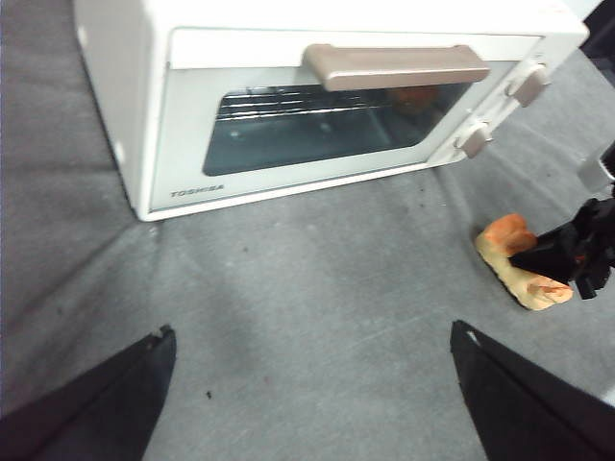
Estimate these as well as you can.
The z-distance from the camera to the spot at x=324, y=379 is 34.6 centimetres.
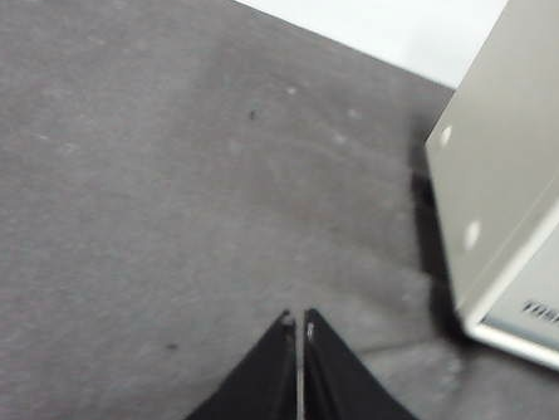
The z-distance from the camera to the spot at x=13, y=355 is 22.8 centimetres.
